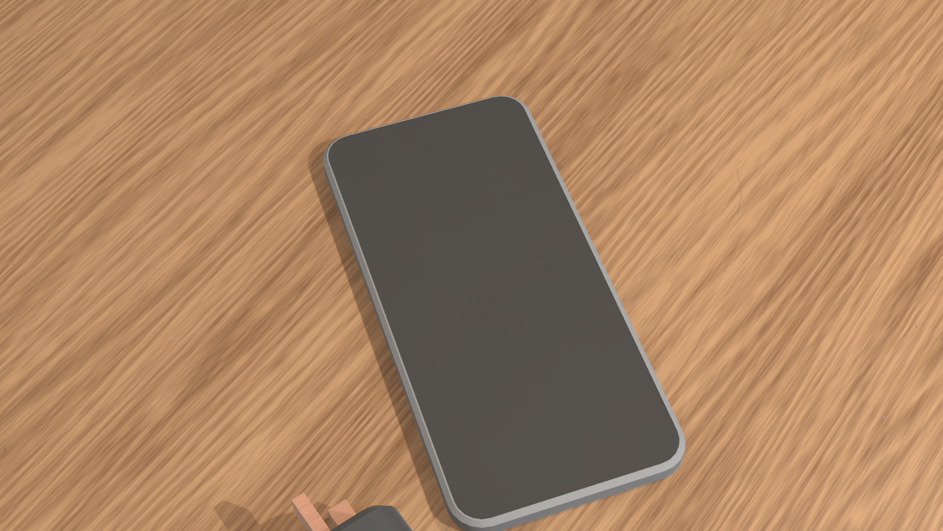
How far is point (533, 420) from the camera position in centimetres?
44.9

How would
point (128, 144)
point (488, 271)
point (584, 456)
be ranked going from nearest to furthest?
point (584, 456)
point (488, 271)
point (128, 144)

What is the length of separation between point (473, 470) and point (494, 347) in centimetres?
4.3

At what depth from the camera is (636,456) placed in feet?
1.45

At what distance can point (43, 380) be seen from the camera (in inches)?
18.40

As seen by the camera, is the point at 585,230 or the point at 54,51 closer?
the point at 585,230

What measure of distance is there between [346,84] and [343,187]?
5.4cm

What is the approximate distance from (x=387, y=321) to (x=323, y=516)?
0.217ft

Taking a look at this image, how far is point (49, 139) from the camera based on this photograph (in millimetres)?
522

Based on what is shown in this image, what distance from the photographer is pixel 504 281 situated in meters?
0.48

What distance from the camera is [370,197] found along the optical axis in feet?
1.63

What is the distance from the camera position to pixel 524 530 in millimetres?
438

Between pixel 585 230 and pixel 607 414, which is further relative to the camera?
pixel 585 230

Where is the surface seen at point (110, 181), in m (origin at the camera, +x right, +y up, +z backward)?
(-0.125, 0.029, -0.512)

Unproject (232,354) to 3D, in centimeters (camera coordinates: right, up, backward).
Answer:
(-7.6, -2.8, -47.2)

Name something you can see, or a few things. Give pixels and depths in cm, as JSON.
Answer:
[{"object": "phone", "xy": [499, 316], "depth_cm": 47.0}]

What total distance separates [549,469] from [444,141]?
12.9 cm

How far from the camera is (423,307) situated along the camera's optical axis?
0.47 metres
